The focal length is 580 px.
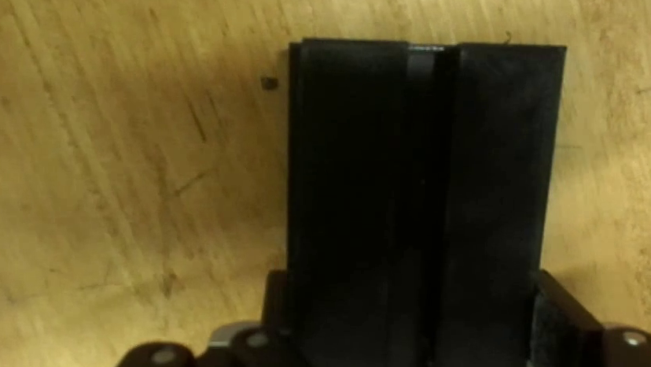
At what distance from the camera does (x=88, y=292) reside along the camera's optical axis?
0.17 meters

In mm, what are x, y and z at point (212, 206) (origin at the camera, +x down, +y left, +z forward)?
(7, 34, 173)

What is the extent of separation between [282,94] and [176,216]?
49 mm

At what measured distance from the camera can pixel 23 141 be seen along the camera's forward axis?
16.7cm

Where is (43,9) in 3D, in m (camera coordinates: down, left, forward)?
(-0.049, 0.079, 0.162)

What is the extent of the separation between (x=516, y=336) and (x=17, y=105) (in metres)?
0.15

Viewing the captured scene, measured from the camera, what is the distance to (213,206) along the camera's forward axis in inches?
6.83

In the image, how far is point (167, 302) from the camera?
17.8 cm

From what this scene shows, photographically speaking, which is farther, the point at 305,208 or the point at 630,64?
the point at 630,64

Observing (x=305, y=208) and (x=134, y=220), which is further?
(x=134, y=220)

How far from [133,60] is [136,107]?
0.01 meters

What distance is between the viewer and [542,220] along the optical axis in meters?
0.15

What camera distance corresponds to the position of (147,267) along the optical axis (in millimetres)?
175

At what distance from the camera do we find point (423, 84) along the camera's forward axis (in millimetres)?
151

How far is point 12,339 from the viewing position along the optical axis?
17.7 cm

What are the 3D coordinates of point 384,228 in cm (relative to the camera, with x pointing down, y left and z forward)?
(1.1, -1.5, 14.5)

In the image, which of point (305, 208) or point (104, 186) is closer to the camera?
point (305, 208)

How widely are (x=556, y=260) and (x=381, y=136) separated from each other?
80 mm

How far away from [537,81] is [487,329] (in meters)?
0.06

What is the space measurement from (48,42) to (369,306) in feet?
0.38

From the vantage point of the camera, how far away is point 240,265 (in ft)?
0.58
